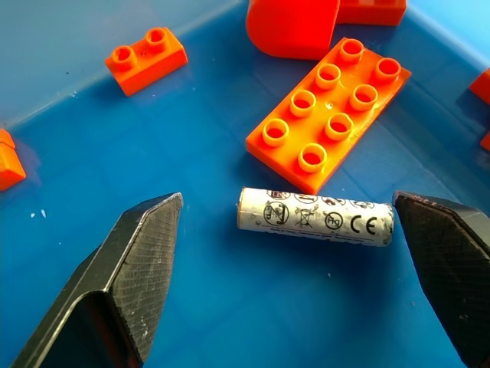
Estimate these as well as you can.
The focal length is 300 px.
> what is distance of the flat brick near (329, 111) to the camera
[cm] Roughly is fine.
11 cm
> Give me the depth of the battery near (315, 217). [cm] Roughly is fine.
9 cm
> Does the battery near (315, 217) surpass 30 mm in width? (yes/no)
No
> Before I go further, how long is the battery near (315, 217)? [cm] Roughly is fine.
5 cm
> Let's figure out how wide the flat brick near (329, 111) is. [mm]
31 mm
